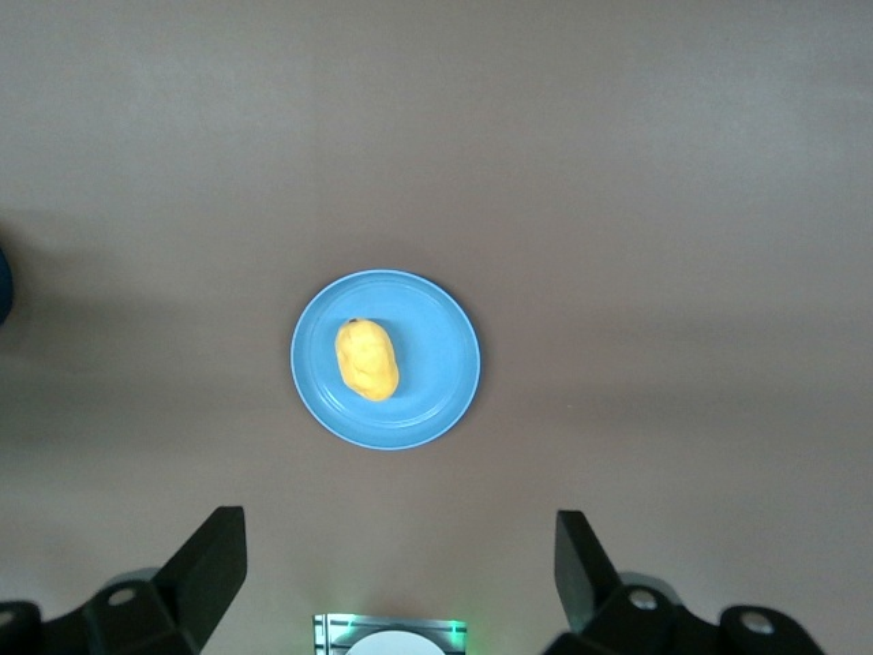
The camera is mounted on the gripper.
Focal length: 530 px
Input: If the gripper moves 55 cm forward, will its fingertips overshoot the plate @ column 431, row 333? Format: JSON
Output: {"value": true}
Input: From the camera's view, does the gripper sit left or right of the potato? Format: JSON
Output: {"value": "right"}
